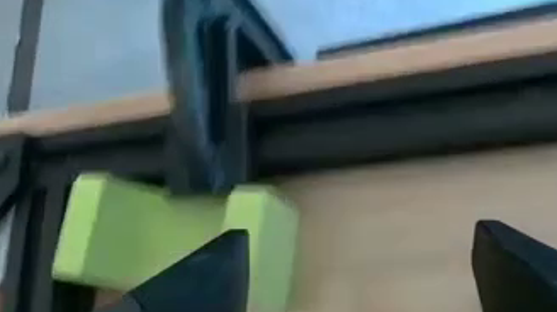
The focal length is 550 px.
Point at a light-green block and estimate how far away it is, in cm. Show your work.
Pixel: (133, 226)
Edges: (65, 219), (295, 254)
Size in pixels = sqrt((295 - 65)^2 + (254 - 219)^2) = 233 px
Physical size: about 6.8 cm
Distance = focal length * physical size / size in pixels = 550 * 6.8 / 233 = 16.1 cm
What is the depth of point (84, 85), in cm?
137.8
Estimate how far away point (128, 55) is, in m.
1.359
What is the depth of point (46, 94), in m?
1.412
